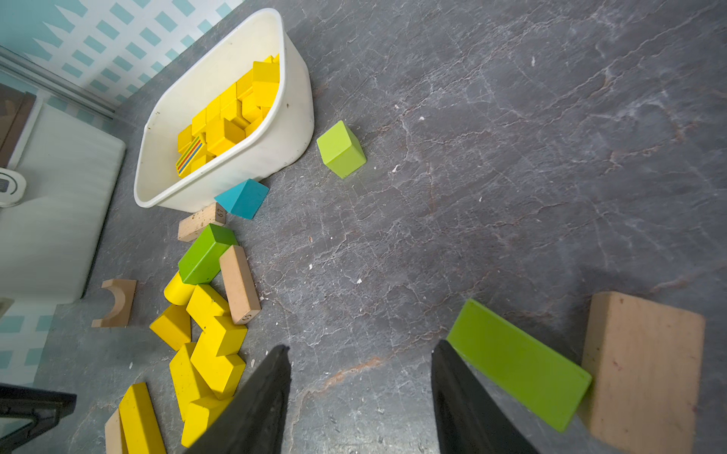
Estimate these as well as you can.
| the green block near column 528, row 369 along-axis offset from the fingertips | 2 cm |
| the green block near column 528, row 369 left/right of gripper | right |
